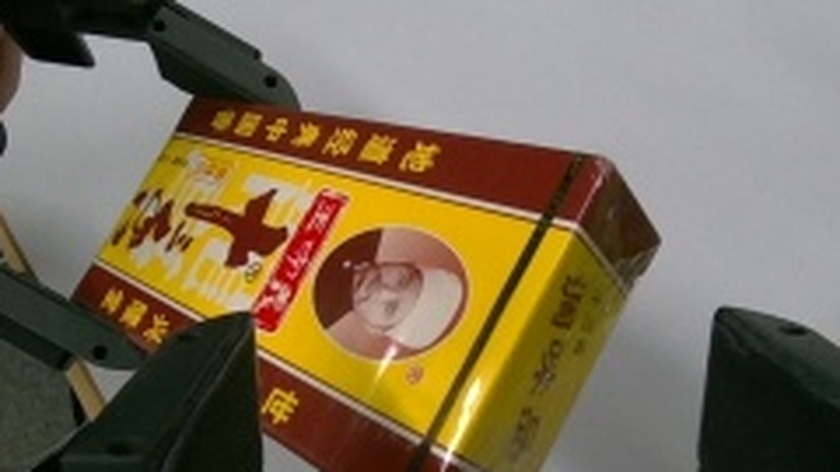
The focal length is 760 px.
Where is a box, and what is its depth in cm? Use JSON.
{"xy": [428, 256], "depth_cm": 12.1}
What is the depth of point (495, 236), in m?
0.12
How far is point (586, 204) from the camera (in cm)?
11.1
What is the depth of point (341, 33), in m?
0.39
